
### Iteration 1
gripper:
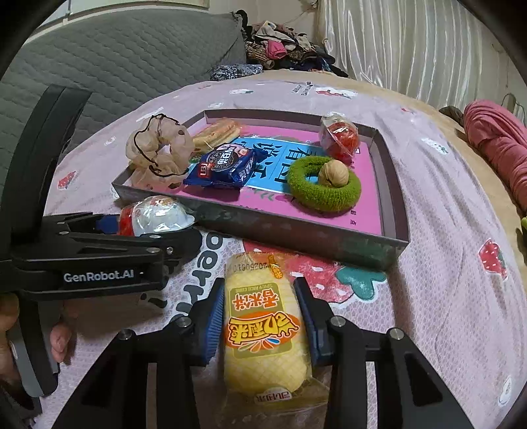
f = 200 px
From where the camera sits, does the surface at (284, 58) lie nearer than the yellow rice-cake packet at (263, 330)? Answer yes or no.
No

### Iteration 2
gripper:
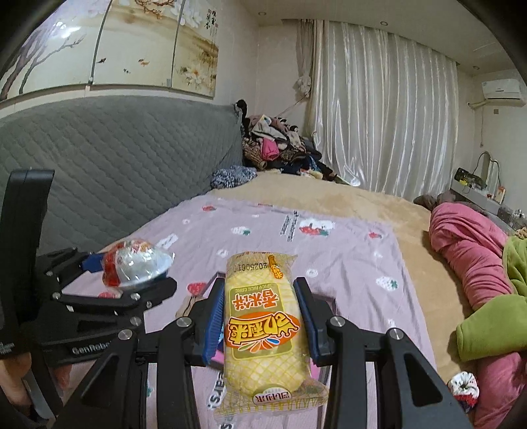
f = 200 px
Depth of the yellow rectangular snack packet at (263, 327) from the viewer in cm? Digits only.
8.7
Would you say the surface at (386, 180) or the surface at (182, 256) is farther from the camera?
surface at (386, 180)
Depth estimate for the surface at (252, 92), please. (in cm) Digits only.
221.6
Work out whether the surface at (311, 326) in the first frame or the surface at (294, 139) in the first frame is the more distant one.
surface at (294, 139) in the first frame
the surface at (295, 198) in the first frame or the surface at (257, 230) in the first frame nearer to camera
surface at (257, 230) in the first frame

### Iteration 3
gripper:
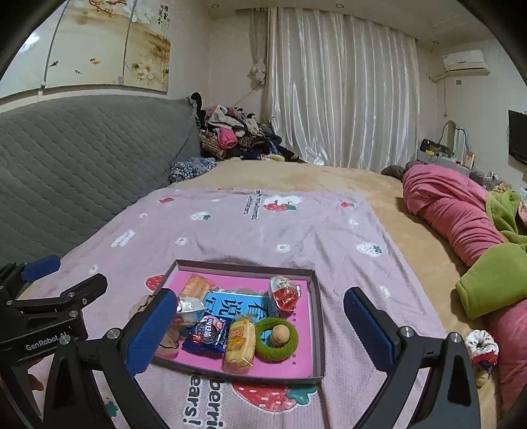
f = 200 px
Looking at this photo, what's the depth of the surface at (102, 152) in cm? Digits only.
62.9
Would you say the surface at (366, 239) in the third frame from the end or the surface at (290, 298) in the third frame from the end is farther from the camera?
surface at (366, 239) in the third frame from the end
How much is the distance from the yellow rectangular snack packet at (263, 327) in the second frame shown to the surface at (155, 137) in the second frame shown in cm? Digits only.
102.1
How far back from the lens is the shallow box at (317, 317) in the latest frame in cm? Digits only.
32.0
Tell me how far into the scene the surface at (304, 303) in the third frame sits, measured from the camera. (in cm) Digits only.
35.8
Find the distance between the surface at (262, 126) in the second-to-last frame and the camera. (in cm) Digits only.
183.6
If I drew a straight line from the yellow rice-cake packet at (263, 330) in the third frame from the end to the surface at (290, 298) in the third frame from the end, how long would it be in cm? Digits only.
2.3
